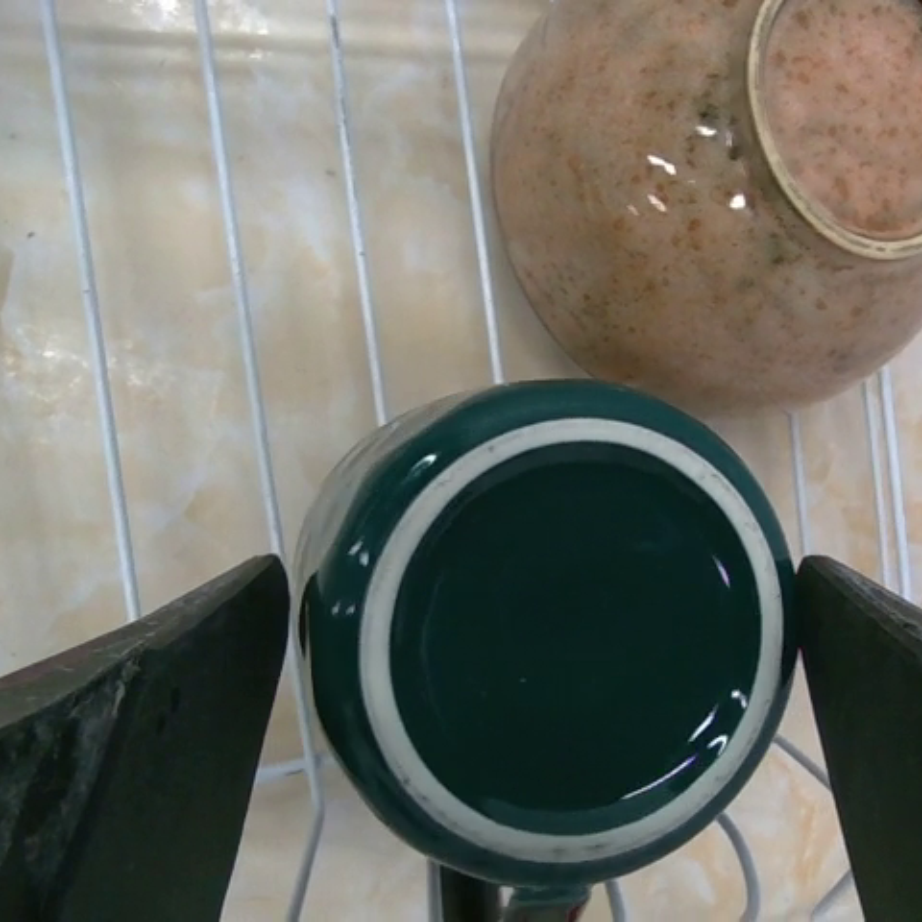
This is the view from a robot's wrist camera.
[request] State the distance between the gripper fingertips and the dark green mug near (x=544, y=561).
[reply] 2.3 cm
